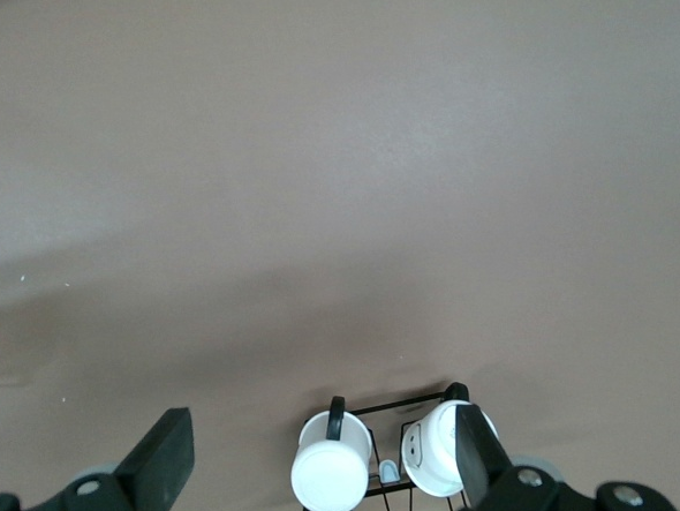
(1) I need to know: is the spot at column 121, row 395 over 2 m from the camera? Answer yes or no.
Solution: no
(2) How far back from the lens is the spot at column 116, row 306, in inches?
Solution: 25 in
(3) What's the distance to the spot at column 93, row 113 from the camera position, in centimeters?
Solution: 60 cm
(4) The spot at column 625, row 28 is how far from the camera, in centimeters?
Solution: 56 cm
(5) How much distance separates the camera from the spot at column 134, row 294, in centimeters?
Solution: 64 cm
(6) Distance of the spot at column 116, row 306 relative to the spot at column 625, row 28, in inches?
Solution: 31 in
